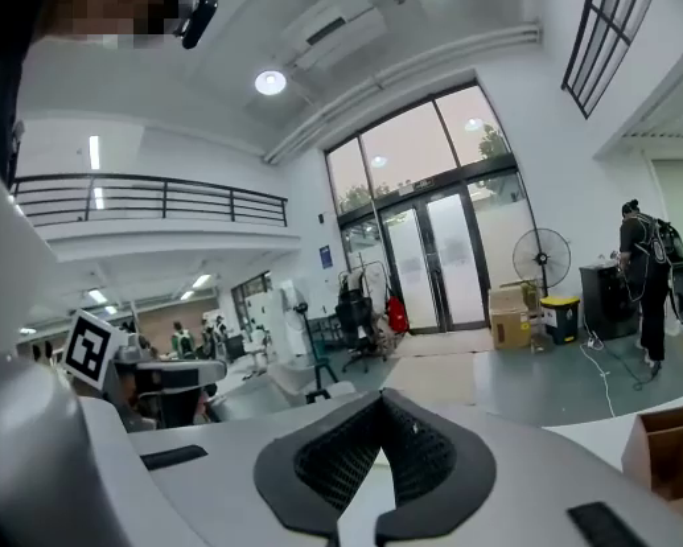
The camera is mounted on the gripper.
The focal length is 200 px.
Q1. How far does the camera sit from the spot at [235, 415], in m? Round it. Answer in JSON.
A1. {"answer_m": 2.1}

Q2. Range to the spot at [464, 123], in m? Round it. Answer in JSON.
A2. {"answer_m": 2.6}

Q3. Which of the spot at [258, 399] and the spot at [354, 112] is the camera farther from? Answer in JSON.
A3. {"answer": "spot at [354, 112]"}

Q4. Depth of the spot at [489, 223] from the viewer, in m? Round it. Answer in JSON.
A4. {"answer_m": 2.5}

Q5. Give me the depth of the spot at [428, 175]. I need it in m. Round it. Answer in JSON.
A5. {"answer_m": 3.1}

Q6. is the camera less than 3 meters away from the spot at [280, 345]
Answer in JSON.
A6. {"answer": false}

